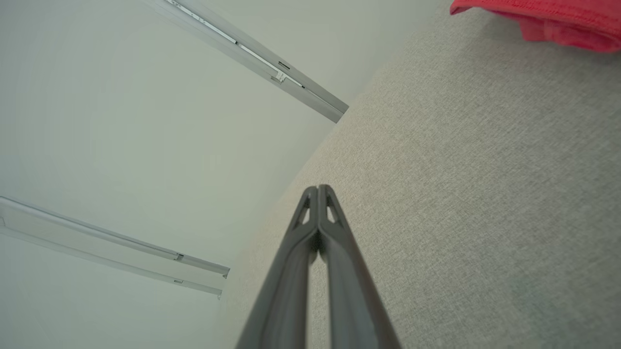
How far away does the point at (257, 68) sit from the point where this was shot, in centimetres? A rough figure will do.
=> 70
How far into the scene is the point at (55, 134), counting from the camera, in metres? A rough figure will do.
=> 0.80
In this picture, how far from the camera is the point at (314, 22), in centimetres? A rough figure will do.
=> 64
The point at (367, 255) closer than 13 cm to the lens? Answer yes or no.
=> No.
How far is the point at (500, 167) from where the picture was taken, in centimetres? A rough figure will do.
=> 17
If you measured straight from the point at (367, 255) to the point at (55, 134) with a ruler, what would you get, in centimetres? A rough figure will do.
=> 113
